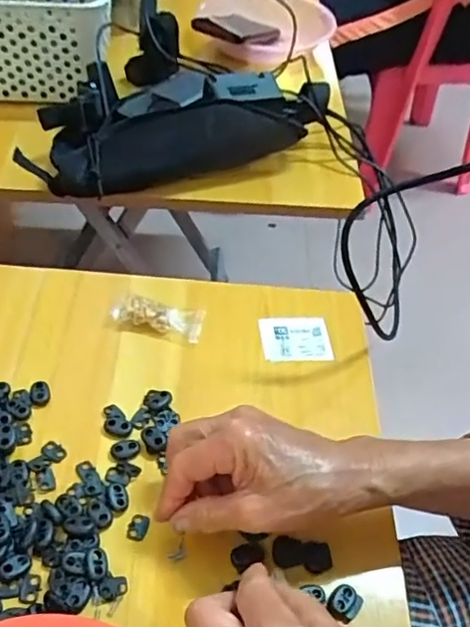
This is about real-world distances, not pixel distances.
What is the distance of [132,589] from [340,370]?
0.818 feet

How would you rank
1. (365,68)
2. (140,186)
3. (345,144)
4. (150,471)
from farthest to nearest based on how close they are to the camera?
(365,68) > (345,144) > (140,186) > (150,471)

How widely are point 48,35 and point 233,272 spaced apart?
0.65 meters

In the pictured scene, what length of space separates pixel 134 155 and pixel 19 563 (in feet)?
1.39

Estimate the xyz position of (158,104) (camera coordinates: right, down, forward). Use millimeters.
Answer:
(-87, -225, 683)

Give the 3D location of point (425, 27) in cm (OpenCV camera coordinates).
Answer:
(35.9, -53.0, 124.0)

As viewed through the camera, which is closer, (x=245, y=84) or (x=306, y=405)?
(x=306, y=405)

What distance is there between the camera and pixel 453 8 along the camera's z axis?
122.5cm

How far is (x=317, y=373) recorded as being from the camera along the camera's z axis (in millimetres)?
486

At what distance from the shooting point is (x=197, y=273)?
123.1cm

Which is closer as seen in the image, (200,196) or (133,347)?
(133,347)

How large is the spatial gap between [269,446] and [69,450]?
0.551ft

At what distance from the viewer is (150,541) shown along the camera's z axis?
363 mm

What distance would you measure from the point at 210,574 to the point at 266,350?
0.20m

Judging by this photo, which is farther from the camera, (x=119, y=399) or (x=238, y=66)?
(x=238, y=66)

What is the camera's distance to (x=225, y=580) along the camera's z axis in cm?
35.1

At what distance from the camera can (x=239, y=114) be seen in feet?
2.06

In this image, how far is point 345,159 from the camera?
715mm

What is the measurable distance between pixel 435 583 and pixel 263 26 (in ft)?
2.62

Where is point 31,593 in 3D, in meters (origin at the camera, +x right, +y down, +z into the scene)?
(-0.128, 0.176, 0.331)

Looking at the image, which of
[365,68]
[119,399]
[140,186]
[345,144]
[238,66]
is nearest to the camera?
[119,399]

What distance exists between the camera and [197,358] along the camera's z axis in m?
0.48

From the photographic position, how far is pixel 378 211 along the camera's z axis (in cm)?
74.4
